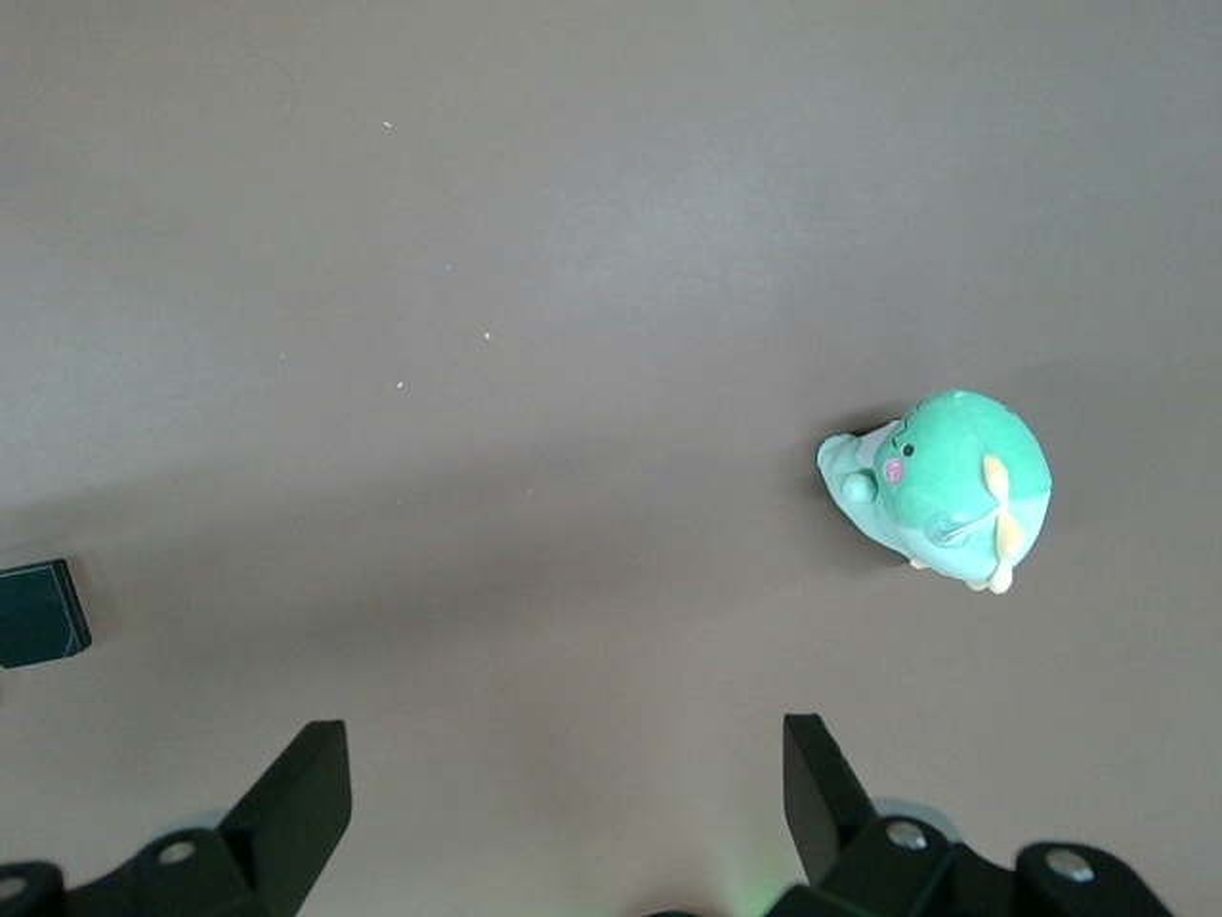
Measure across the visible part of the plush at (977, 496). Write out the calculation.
True size ≈ 14.0 cm
Endpoints: (866, 434), (1039, 531)
Size in the image = √((1039 - 866)² + (531 - 434)²) = 198 px
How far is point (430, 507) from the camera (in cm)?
62.4
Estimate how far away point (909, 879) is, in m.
0.095
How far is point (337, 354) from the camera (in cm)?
60.0
